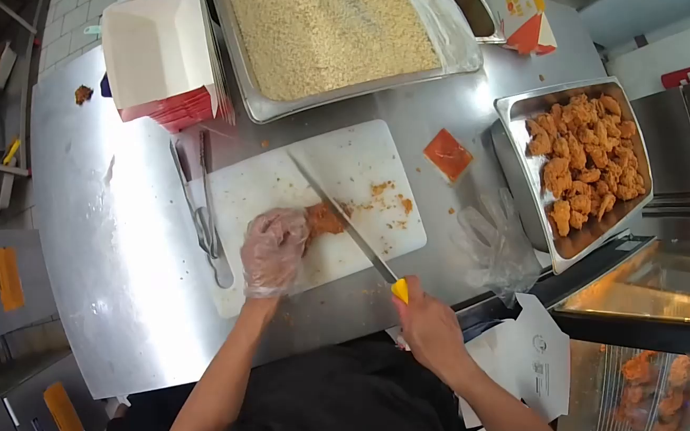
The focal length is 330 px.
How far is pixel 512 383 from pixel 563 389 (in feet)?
0.445

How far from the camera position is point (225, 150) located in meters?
0.507

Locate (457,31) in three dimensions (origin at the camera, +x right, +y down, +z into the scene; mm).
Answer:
(161, -271, 395)

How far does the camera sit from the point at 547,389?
1.432 ft

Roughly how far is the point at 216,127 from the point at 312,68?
182 mm

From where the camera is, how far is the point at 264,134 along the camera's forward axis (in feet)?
1.704

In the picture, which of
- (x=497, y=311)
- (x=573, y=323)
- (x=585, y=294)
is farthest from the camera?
(x=497, y=311)

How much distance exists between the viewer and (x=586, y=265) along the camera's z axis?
582 mm

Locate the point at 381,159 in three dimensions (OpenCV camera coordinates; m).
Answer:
(0.060, -0.095, 0.536)

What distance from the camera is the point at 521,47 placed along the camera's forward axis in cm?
52.8

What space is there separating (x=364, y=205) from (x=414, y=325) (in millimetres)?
212

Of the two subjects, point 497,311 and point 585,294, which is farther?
point 497,311

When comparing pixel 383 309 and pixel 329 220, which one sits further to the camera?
pixel 383 309

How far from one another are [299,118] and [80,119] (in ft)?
1.379

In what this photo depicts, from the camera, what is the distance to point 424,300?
0.405 meters

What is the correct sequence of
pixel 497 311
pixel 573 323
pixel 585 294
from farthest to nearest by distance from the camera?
pixel 497 311, pixel 585 294, pixel 573 323

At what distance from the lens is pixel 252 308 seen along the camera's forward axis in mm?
423

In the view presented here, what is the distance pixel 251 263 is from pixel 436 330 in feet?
0.846

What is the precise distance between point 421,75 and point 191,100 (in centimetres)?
31.3

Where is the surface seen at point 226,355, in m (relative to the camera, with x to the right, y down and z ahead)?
(-0.157, 0.182, 0.379)

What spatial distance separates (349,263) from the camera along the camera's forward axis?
0.524 metres

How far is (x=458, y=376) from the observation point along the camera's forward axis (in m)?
0.343
